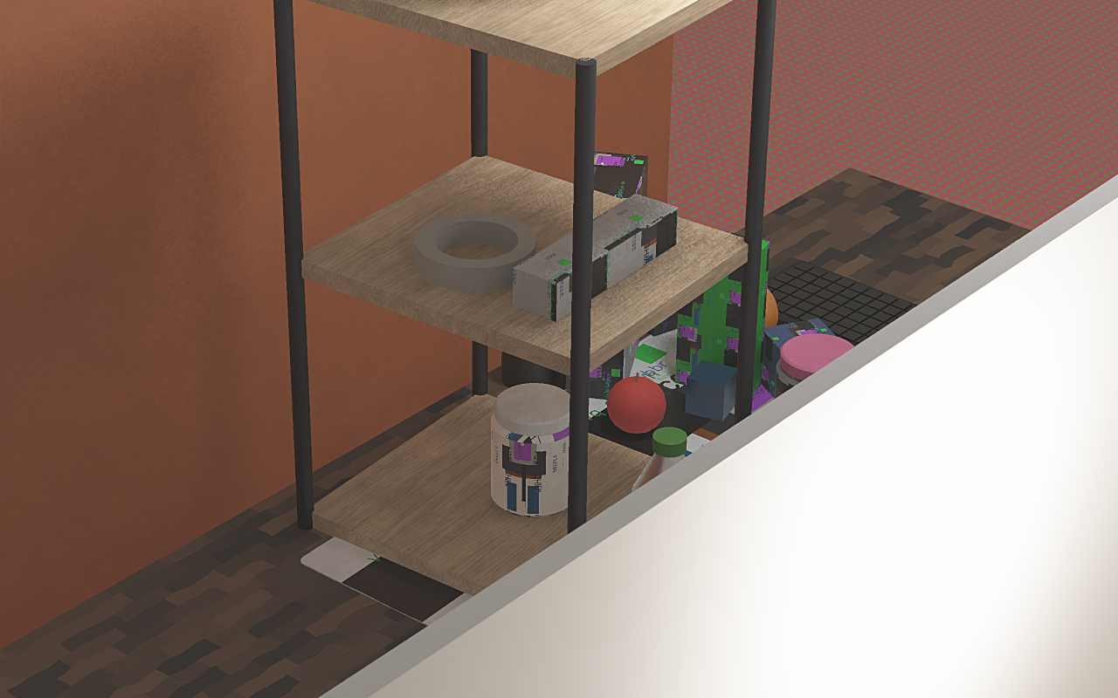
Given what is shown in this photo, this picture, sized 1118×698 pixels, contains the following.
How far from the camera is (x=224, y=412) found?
108.69 inches

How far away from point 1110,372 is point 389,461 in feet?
2.50

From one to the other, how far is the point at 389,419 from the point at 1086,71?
244.4cm

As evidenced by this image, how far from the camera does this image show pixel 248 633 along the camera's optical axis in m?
2.21

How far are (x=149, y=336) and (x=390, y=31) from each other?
44.4cm

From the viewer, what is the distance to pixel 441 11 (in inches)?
79.39

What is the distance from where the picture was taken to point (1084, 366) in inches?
76.18

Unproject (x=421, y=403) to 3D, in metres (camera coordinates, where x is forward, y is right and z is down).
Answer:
(3.040, -0.169, 0.067)

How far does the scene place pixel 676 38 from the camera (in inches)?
201.08

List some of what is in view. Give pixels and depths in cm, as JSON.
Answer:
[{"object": "cube", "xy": [711, 390], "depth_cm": 252.5}]

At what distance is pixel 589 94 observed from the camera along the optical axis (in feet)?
6.35

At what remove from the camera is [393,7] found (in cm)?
202.7

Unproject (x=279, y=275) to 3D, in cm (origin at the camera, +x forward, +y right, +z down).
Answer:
(275.5, -31.2, -8.2)

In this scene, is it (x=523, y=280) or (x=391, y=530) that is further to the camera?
(x=391, y=530)

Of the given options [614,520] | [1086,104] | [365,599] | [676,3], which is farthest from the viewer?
[1086,104]

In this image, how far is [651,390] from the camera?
8.168 feet

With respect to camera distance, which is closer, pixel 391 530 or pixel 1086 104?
pixel 391 530

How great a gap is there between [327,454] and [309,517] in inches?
22.84
